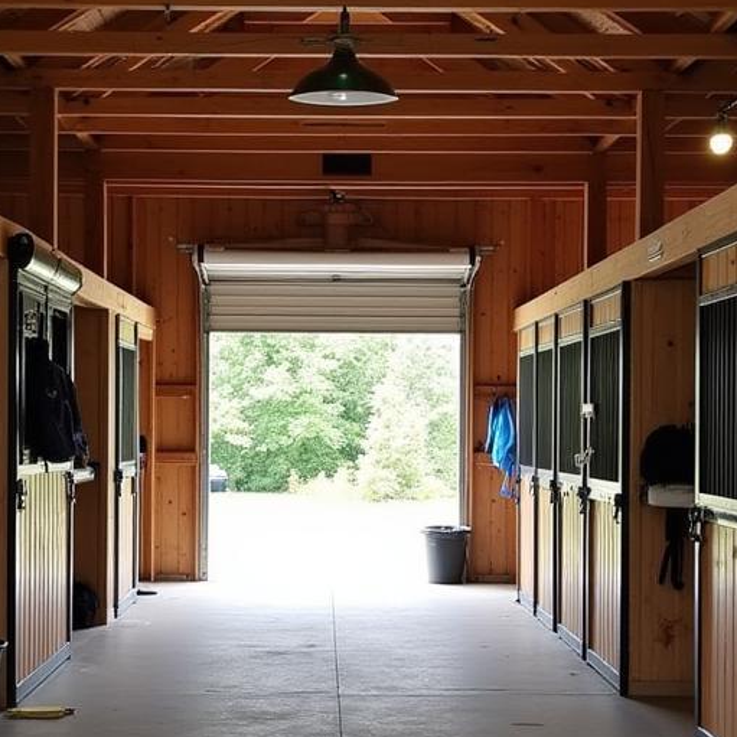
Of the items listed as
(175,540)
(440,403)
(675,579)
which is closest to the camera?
(675,579)

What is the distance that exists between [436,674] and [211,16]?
4.82 meters

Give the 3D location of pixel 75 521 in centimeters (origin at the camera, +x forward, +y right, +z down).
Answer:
(1035, -205, 107)

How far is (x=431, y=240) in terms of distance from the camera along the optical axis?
43.9ft

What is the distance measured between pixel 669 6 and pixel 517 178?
14.7 feet

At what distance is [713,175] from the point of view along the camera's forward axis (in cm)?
1235

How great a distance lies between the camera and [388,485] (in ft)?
93.0

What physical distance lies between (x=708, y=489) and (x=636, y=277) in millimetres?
1615

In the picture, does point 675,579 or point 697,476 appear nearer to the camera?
point 697,476

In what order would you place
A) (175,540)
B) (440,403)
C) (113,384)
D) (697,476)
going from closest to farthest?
(697,476), (113,384), (175,540), (440,403)

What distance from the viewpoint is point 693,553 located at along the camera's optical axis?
7.40 meters

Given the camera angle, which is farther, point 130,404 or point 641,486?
point 130,404

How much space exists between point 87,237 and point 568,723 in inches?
249

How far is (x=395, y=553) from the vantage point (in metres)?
16.2

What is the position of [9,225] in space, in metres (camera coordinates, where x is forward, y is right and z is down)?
(7.29, -1.74, -0.69)

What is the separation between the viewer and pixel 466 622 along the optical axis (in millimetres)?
10338

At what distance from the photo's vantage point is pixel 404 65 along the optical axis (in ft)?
37.6

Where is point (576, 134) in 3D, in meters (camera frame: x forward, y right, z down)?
(11.09, 1.52, -1.70)

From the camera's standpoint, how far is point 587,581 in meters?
8.64

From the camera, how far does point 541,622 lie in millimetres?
10357

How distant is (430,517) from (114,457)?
1388 centimetres

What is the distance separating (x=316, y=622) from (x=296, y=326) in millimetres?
3934

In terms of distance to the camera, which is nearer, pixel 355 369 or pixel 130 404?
pixel 130 404
